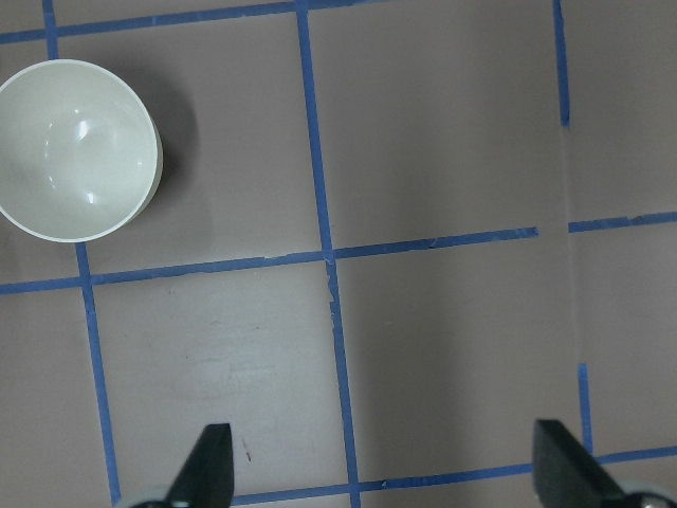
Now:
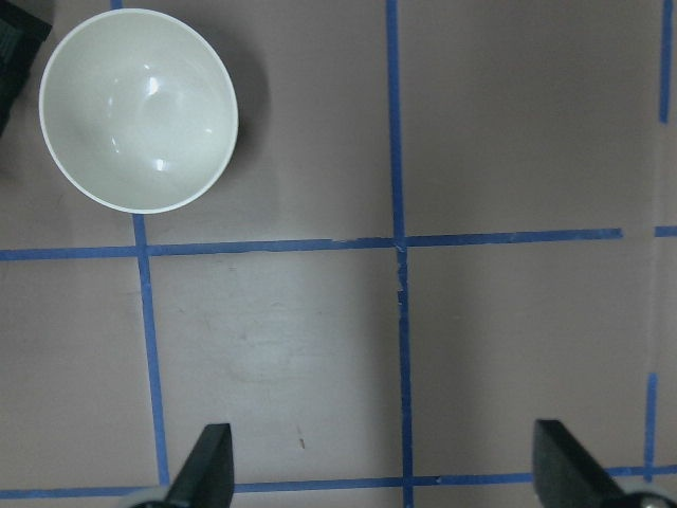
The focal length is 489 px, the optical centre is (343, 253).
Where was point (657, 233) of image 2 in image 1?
[571, 229]
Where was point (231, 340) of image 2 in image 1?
[174, 360]
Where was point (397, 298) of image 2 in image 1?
[329, 309]
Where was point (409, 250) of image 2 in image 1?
[338, 262]
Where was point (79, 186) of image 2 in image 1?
[16, 222]
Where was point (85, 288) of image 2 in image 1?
[33, 319]
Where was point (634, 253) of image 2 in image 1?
[549, 250]
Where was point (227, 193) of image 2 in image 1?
[162, 220]
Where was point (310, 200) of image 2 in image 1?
[240, 222]
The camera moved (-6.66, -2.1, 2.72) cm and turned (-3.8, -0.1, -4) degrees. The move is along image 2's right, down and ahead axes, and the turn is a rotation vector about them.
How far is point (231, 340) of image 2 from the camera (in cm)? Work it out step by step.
In image 1: (174, 360)
Lens distortion: small
Without the rotation = (174, 360) rotated by (3.8, 0.1, 4) degrees = (171, 315)
Shift in x = 171 - 231 = -60 px
Pixels from centre = 171 - 343 = -172 px
Depth = (focal length * move right - pixels from centre * move ahead) / shift = (489 * (-6.66) - (-172) * 2.72) / (-60) = (-3256.74 - (-467.84)) / (-60) = -2788.9 / (-60) = 46.5 cm
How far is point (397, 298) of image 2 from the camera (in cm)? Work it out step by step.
In image 1: (329, 309)
Lens distortion: small
Without the rotation = (329, 309) rotated by (3.8, 0.1, 4) degrees = (327, 275)
Shift in x = 327 - 397 = -70 px
Pixels from centre = 327 - 343 = -16 px
Depth = (focal length * move right - pixels from centre * move ahead) / shift = (489 * (-6.66) - (-16) * 2.72) / (-70) = (-3256.74 - (-43.52)) / (-70) = -3213.22 / (-70) = 45.9 cm
